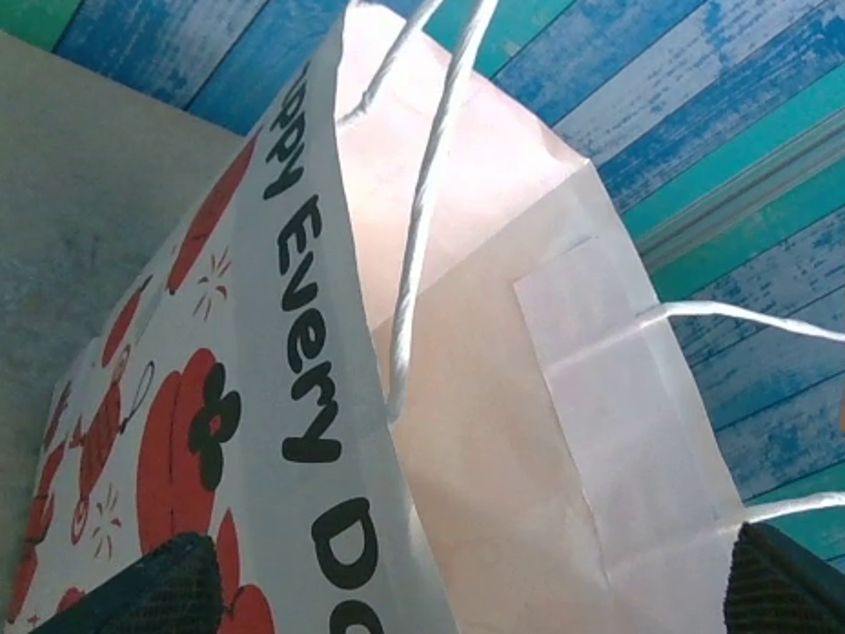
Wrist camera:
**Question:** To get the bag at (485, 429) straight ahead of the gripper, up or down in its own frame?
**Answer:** down

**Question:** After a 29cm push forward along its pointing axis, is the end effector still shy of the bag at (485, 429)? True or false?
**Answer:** false

